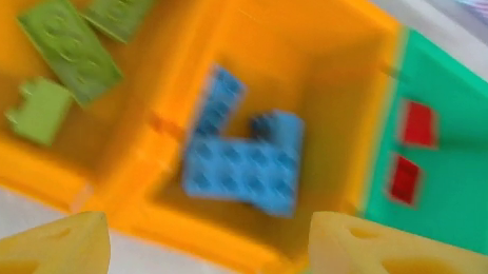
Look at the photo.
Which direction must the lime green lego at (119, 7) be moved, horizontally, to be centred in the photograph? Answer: Right.
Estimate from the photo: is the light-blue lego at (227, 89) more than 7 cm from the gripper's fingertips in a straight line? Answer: Yes.
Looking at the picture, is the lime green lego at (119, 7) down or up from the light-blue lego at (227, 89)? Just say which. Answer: Up.
